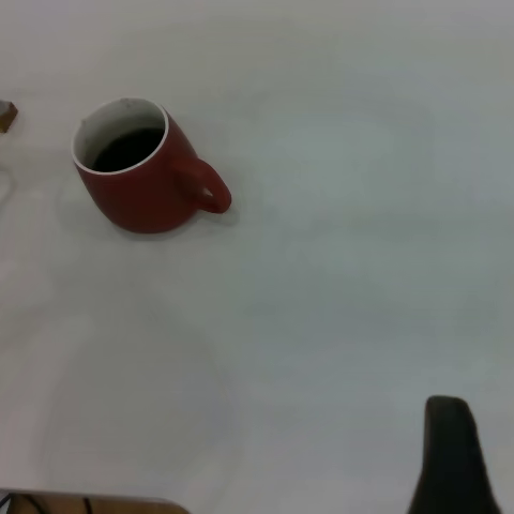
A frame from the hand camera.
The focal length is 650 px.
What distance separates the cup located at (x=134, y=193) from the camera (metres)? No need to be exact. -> 0.51m.
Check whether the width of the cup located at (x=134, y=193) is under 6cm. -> No.
